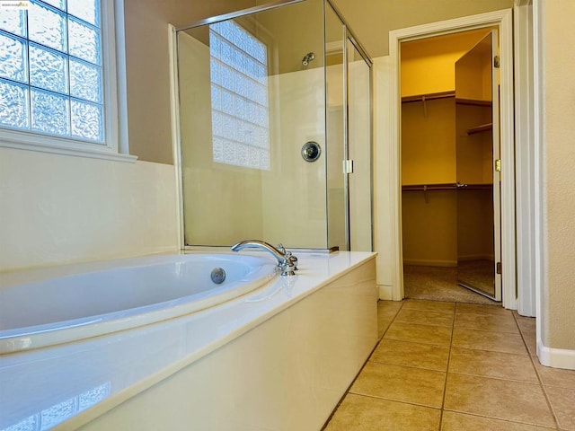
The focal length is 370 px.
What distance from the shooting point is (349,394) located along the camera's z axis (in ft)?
4.59

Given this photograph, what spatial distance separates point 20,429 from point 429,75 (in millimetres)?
4410

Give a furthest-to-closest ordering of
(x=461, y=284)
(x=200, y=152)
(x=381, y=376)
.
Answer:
(x=461, y=284)
(x=200, y=152)
(x=381, y=376)

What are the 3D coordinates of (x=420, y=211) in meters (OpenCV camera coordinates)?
(1.53, -0.05, 4.19)

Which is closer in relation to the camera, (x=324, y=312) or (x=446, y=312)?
(x=324, y=312)

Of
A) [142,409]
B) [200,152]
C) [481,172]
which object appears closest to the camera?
[142,409]

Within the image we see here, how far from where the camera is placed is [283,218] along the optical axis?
2.66m

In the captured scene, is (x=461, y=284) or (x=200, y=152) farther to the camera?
(x=461, y=284)

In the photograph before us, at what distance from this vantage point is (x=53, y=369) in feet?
1.83

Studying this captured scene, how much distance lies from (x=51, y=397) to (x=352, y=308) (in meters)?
1.18

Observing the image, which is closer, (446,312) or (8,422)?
(8,422)

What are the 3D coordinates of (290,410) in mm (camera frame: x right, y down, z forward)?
(8, 516, 967)

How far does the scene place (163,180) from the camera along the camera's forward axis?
213 cm

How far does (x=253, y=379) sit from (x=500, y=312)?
217 centimetres

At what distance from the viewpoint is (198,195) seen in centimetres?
236

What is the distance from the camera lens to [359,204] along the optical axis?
8.64 ft

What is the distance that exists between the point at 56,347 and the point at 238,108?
7.30ft

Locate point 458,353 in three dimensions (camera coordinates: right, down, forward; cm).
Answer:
(82, 66, 176)

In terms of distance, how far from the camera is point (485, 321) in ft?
7.23

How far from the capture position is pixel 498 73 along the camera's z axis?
247cm

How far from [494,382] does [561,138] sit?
1033 millimetres

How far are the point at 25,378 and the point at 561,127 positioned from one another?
6.23 feet

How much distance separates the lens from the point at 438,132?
408cm
